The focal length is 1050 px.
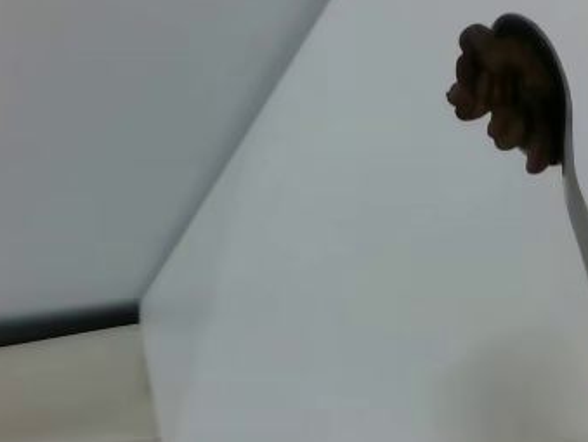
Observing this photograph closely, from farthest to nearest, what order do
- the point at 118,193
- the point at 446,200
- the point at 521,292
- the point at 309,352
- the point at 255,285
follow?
the point at 118,193
the point at 255,285
the point at 309,352
the point at 446,200
the point at 521,292

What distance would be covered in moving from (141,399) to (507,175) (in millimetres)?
660

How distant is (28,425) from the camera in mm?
967

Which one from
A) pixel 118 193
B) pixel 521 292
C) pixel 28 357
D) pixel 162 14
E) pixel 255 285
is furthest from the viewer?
pixel 28 357

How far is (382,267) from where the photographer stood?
0.521 meters

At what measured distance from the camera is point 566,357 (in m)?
0.387

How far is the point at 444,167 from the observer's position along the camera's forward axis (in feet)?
1.493

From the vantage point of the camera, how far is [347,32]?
53.3 cm

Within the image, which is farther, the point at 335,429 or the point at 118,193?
the point at 118,193

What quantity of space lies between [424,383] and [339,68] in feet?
0.551

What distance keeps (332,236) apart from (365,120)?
7.8 cm

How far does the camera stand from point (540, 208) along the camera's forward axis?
0.394m

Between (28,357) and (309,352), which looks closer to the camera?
(309,352)

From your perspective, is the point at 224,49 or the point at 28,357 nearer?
the point at 224,49

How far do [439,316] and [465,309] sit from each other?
0.023 m

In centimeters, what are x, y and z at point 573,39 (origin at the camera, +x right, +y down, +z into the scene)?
(9.6, -6.2, 36.9)

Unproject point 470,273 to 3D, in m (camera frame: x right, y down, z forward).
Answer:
(0.074, 0.022, 0.443)

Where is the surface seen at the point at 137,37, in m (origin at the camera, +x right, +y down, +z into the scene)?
(-0.083, -0.098, 0.569)

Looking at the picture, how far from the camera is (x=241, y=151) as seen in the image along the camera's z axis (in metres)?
0.695

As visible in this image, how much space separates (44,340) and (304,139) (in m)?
0.498

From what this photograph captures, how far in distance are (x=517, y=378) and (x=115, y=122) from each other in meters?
0.335

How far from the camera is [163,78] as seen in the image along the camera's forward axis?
616mm

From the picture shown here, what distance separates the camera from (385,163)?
50.7cm
